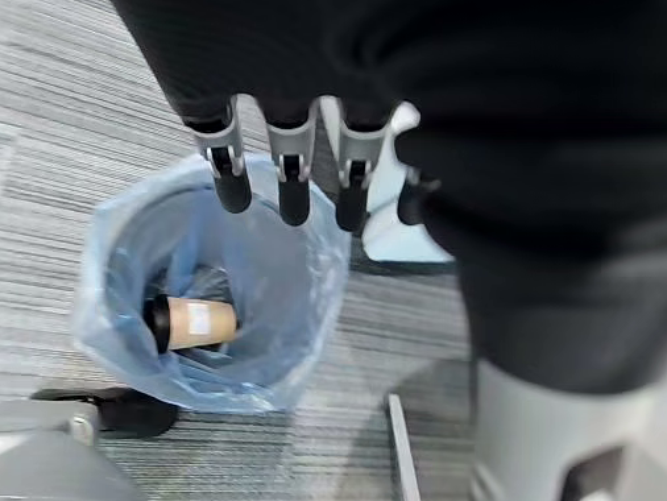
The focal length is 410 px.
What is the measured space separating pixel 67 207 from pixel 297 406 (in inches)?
16.29

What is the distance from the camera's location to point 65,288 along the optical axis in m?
0.547

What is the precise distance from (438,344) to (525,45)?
716mm

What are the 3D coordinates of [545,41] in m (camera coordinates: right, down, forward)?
(0.023, -0.022, 0.045)

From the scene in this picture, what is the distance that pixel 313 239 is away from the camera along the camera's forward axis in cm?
44.0

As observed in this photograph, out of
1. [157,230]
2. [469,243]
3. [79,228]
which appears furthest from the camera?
[79,228]

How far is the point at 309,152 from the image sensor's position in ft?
0.542

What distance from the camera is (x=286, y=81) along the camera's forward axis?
76 mm

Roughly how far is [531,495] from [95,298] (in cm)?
32.5

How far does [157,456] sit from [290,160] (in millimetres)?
528

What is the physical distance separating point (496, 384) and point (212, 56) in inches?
2.87

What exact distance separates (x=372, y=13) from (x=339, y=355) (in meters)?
0.625

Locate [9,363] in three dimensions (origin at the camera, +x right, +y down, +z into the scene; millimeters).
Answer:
(-384, 135, 508)

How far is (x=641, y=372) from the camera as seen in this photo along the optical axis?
0.056 meters

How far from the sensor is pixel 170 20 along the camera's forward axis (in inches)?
2.57

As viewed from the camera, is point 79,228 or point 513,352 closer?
point 513,352

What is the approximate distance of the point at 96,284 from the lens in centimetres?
32.2

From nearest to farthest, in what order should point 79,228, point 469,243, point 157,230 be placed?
point 469,243, point 157,230, point 79,228

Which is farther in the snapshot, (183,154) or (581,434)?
(183,154)

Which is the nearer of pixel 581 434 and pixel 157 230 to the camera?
pixel 581 434

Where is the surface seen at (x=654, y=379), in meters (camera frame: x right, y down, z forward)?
(0.047, 0.019, 0.057)

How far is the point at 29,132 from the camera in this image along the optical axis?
579 millimetres

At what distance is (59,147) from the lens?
58.7cm
